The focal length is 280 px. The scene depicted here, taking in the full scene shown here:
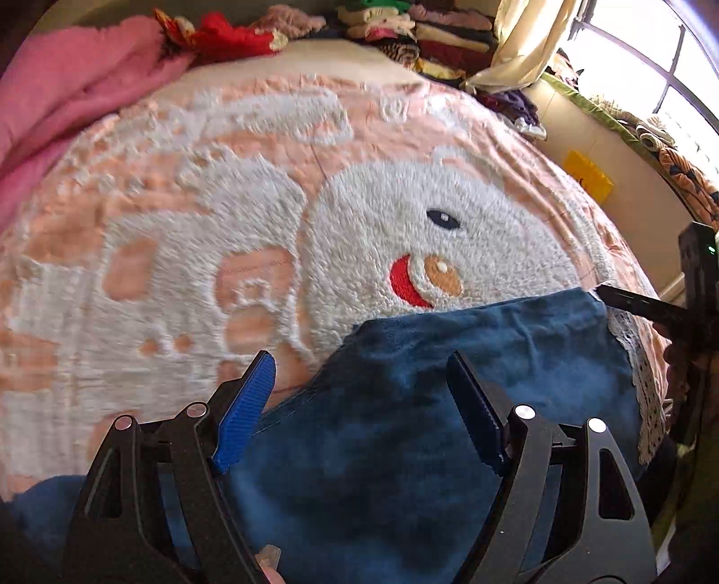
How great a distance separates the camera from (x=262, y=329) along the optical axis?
0.137 m

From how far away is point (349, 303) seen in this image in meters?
0.155

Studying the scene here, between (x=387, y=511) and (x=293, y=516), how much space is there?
0.039 m

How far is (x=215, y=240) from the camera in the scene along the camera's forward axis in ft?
0.531

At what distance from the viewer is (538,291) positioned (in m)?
0.184

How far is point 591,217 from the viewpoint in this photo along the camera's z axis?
0.298 m

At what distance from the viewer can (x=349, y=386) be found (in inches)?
4.43

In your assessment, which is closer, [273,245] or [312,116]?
[273,245]

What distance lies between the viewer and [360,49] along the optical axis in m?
0.885

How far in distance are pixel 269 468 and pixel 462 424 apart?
8.7cm

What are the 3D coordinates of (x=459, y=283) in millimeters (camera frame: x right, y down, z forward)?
(68, -2, 178)

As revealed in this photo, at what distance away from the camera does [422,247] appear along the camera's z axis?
19.3 centimetres

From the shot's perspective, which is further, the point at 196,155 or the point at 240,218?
the point at 196,155

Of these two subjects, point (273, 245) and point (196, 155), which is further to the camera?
point (196, 155)

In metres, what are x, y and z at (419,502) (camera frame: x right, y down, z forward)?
(0.026, 0.093, 0.090)

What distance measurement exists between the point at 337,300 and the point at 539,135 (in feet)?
4.938

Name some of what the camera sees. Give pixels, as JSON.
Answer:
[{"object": "pink quilt", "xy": [67, 90]}, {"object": "lace", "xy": [637, 359]}]

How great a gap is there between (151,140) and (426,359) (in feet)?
1.191
